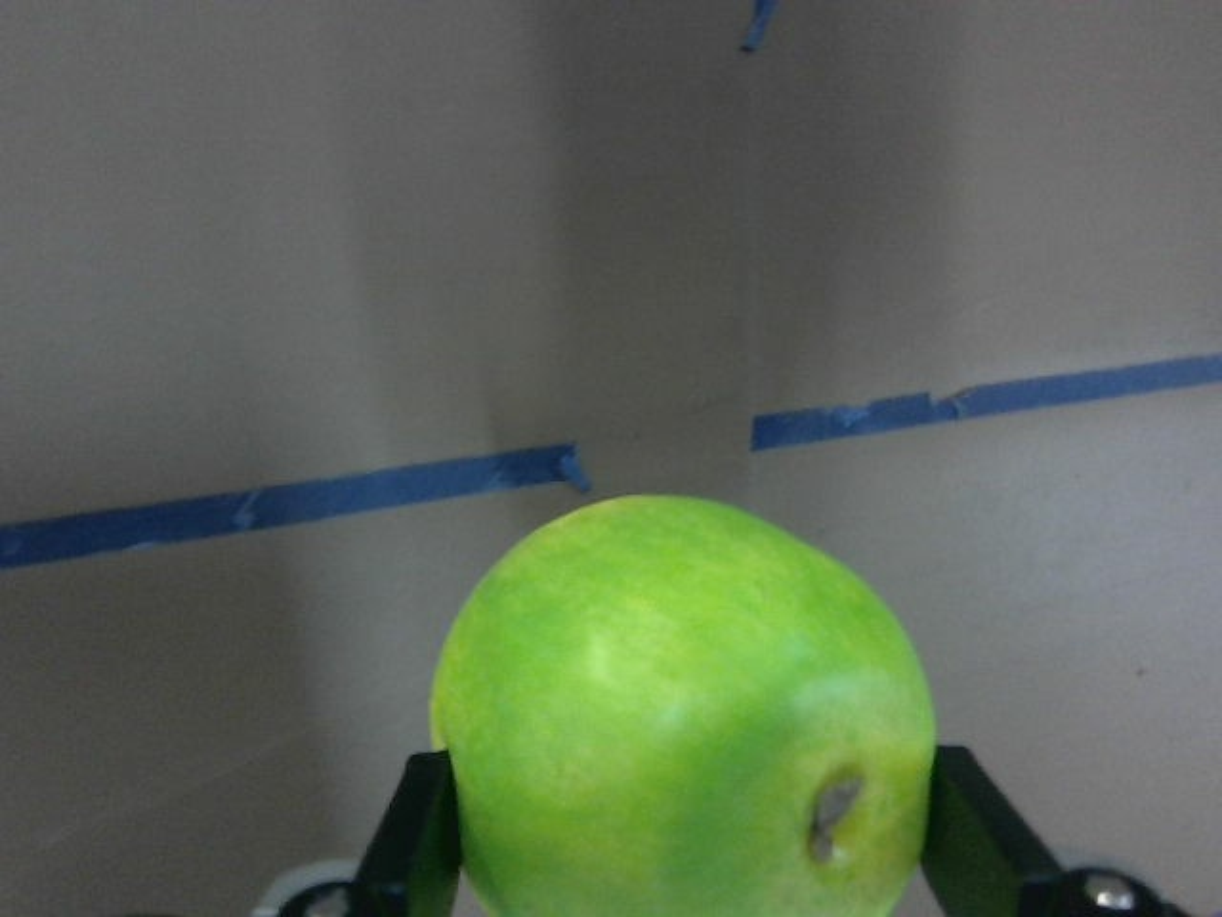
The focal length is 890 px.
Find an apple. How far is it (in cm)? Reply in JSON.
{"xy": [676, 709], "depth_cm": 13.1}
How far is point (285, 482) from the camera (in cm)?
21.2
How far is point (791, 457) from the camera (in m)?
0.254
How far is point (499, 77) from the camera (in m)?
0.207
